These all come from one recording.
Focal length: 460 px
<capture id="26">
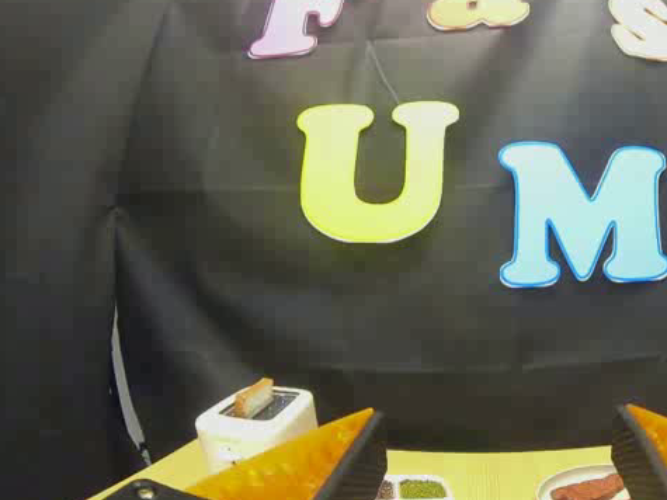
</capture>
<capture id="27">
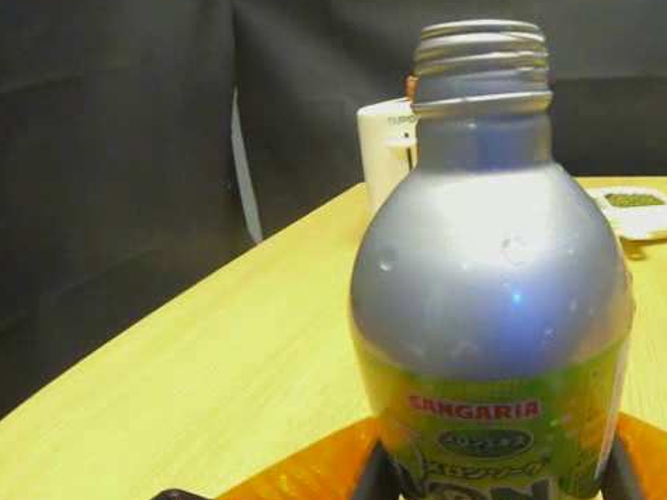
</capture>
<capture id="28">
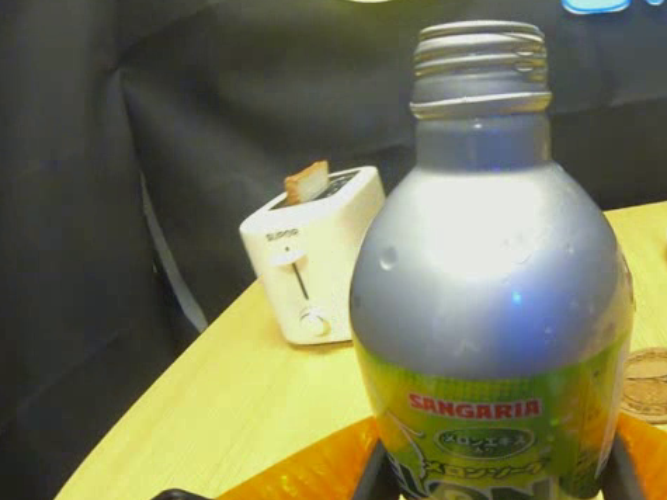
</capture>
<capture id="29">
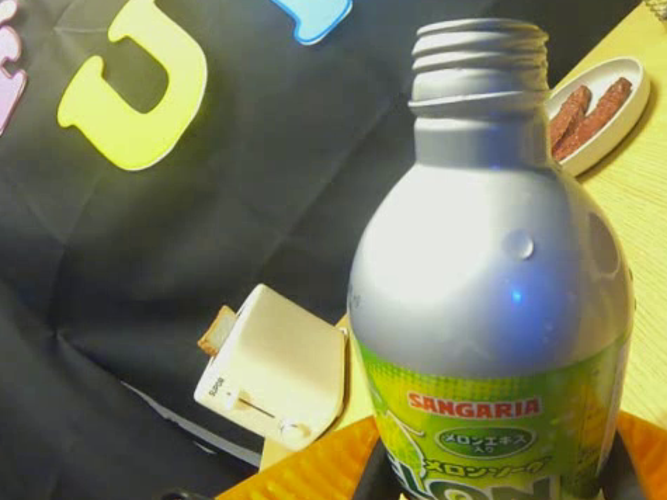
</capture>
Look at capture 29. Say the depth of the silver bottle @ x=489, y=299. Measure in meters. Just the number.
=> 0.074
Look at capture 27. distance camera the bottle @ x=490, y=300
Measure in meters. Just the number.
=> 0.074
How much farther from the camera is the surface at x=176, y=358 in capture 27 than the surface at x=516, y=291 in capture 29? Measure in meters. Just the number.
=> 0.292
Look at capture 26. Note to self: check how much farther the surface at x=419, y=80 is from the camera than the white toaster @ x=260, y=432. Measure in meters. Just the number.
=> 0.324
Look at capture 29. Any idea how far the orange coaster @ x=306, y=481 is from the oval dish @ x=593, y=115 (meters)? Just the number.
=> 0.492
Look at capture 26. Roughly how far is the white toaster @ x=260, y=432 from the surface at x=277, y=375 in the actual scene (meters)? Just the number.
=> 0.329
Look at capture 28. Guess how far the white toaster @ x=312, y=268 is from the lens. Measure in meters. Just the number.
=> 0.437
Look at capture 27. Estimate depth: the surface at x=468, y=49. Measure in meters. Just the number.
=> 0.076
